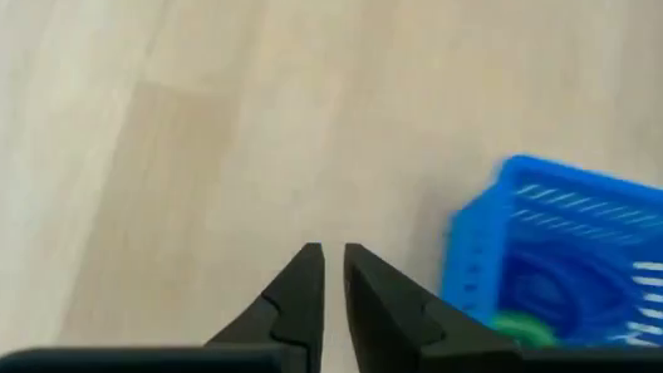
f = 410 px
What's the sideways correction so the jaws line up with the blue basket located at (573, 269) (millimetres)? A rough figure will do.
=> right by 111
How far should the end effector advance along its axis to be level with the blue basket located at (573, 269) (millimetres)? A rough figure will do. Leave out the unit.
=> 61
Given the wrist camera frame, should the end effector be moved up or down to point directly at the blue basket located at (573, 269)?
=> down
